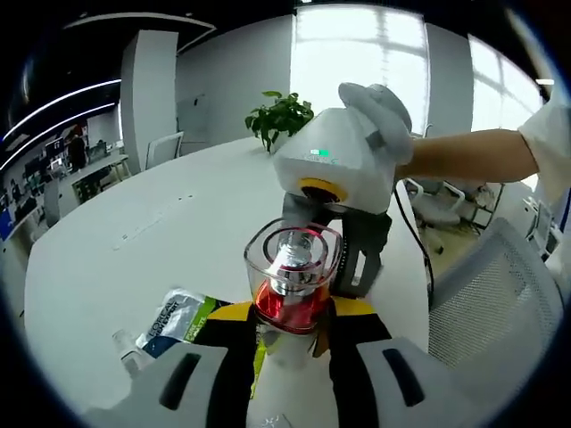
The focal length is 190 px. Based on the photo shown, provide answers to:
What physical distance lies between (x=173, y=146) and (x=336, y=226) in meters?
1.26

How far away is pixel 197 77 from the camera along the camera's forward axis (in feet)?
7.61

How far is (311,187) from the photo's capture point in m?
0.10

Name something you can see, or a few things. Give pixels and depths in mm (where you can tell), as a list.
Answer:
- potted plant [281, 116]: 805 mm
- white table [152, 223]: 369 mm
- small clear bottle [129, 349]
- grey mesh chair [495, 304]
- clear cap [293, 281]

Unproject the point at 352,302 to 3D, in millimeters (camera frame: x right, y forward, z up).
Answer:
(35, 92, -49)

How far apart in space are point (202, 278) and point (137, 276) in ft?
0.43

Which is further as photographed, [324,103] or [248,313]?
[324,103]

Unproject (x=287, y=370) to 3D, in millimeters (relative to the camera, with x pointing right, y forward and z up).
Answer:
(-2, 147, -165)

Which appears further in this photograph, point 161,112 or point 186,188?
point 161,112

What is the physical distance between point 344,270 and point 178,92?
3942mm

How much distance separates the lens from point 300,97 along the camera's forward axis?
6.933 feet

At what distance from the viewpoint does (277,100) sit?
0.86m

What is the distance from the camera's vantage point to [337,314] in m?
0.08

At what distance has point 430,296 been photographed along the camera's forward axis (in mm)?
221

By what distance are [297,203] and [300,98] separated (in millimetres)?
2462

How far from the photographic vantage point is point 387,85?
163.1cm

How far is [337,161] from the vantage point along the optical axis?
8.2 cm

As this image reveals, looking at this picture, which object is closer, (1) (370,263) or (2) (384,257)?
(1) (370,263)
